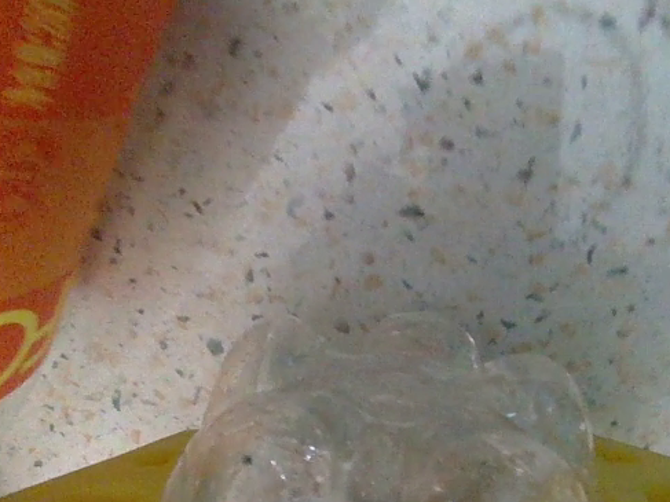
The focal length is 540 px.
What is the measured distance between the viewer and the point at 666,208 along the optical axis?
8.6 centimetres

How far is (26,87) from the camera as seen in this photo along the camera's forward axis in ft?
0.210

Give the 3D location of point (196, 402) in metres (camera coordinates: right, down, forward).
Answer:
(-0.030, 0.033, 0.118)

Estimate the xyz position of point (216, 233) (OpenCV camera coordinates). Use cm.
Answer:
(-2.3, -0.3, 10.8)

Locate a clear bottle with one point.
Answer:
[390,476]

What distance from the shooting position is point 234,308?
110 millimetres

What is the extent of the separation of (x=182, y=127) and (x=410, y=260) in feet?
0.163

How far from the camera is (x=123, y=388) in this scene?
122 millimetres

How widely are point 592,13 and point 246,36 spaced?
58mm

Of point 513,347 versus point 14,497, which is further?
point 513,347

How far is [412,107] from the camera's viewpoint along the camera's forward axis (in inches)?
3.67

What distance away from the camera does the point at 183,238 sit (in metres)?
0.110

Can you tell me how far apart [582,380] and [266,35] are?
8.5 cm

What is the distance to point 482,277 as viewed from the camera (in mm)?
97

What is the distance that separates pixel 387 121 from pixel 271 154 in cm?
2.2

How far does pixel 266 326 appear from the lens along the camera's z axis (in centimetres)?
10.8

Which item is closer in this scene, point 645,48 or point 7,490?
point 645,48
